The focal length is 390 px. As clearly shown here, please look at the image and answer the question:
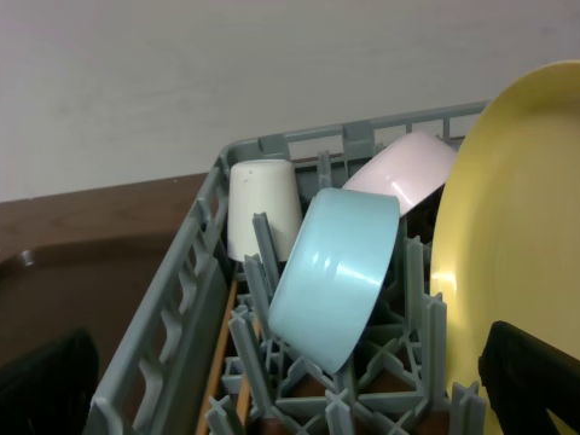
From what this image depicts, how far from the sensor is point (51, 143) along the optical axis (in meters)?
0.64

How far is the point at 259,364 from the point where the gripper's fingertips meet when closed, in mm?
145

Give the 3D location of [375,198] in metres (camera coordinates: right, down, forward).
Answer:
(0.050, -0.011, 0.230)

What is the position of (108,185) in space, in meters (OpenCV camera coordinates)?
(-0.313, -0.055, 0.668)

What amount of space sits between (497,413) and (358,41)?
1.716 ft

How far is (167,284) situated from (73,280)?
257 millimetres

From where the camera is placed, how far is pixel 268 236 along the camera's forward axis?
31.5 cm

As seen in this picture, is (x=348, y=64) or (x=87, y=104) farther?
(x=87, y=104)

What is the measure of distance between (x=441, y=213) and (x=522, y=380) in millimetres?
193

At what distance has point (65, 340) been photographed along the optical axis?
8.4 centimetres

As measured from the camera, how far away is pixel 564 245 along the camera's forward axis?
186 millimetres

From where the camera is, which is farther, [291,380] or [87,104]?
[87,104]

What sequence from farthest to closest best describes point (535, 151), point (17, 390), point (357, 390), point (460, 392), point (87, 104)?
1. point (87, 104)
2. point (357, 390)
3. point (535, 151)
4. point (460, 392)
5. point (17, 390)

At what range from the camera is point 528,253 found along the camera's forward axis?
8.27 inches

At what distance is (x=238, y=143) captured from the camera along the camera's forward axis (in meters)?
0.44

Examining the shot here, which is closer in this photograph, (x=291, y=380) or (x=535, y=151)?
(x=535, y=151)

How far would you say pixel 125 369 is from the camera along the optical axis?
0.19 meters

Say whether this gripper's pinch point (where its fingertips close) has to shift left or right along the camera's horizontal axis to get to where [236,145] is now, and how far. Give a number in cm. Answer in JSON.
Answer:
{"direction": "left", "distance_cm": 5.8}

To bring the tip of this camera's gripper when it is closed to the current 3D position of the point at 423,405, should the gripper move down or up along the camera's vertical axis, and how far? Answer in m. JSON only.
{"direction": "down", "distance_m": 0.076}

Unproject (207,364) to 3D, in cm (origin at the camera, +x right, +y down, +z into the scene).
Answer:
(-5.8, 10.4, 27.6)

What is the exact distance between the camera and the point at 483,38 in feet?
1.70

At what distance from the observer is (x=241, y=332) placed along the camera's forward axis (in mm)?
218

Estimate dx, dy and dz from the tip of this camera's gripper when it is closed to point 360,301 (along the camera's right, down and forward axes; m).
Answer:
(0.038, 0.008, 0.105)

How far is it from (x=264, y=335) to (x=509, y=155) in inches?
7.91

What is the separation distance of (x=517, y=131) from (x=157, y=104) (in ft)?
1.68

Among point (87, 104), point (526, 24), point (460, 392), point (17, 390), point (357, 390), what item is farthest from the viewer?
point (87, 104)

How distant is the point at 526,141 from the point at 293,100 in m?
0.40
